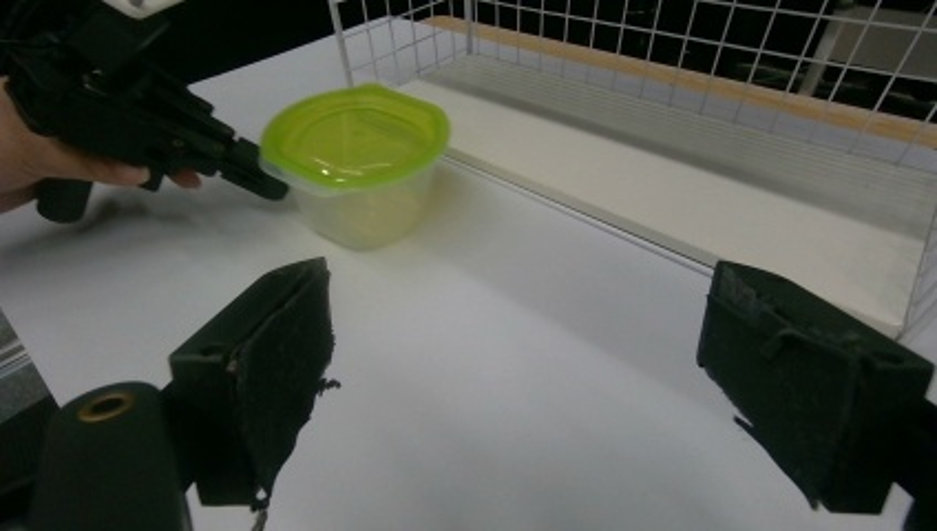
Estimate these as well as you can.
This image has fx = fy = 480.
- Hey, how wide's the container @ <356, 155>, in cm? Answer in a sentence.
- In reality, the container @ <356, 155> is 10.3 centimeters wide.
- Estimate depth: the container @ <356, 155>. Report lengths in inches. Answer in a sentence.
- The container @ <356, 155> appears at a camera distance of 12.3 inches.
